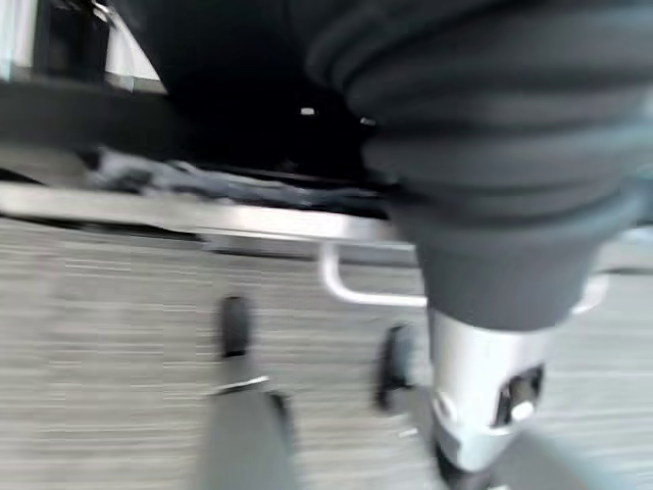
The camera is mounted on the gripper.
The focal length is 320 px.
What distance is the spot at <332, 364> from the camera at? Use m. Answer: I'd estimate 0.67 m.
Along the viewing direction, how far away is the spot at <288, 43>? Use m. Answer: Around 0.16 m.
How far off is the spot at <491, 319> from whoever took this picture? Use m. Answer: It's 0.21 m away.
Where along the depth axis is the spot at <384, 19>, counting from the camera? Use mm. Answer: It's 111 mm away.
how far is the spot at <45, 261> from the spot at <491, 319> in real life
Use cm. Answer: About 72 cm.
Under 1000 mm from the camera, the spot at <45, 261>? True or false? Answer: true
